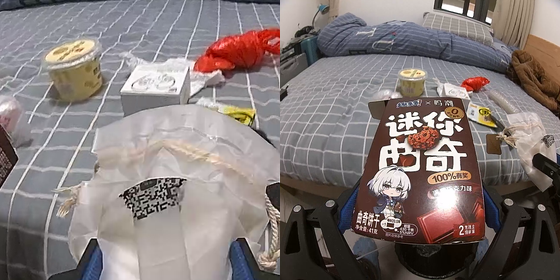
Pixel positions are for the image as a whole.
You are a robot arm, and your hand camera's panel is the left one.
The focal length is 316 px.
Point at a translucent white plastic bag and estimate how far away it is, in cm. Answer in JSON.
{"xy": [173, 216], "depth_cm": 11.8}
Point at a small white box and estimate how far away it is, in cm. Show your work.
Location: (156, 86)
Edges: (120, 92), (190, 78)
Span in pixels = sqrt((190 - 120)^2 + (92 - 78)^2) = 71 px
Physical span: about 8.6 cm
Distance from the camera = focal length * physical span / span in pixels = 316 * 8.6 / 71 = 38.3 cm
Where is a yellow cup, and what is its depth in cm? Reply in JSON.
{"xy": [75, 68], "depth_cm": 38.3}
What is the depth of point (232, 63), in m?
0.432
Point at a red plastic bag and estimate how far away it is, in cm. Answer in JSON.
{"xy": [242, 49], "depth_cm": 42.4}
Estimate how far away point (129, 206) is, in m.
0.122
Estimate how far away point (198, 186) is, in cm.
12.3
